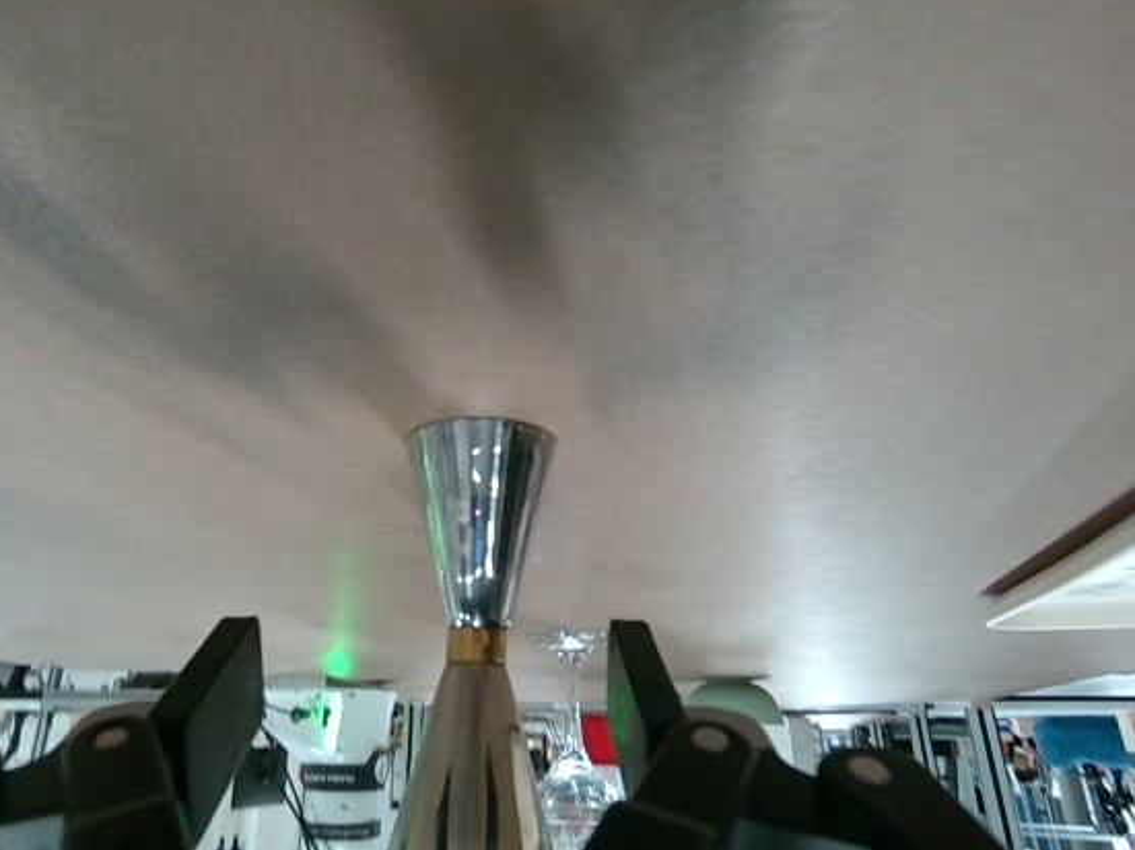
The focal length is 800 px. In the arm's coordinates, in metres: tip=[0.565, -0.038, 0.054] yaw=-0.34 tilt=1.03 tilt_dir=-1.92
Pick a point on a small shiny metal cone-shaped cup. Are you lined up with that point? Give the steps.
Small shiny metal cone-shaped cup: pixel (468, 813)
Spot straight below the gripper: (437, 410)
Offset right in the image ≈ 0.007 m
Offset up in the image ≈ -0.017 m
Image right, in the arm's axes = (cos(yaw), sin(yaw)) = (cos(-0.34), sin(-0.34)) = (0.943, -0.333)
Image up, in the arm's axes = (-sin(yaw), cos(yaw)) = (0.333, 0.943)
Move = offset right × image right + offset up × image up = 0.007 × (0.943, -0.333) + (-0.017) × (0.333, 0.943) = (0.001, -0.018) m
New position = tip + move = (0.565, -0.038) + (0.001, -0.018) = (0.566, -0.056) m
Distance to move = √(0.001² + (-0.018)²) = 0.018 m
Lined up (within 0.02 m)? 0.018 < 0.02, so yes
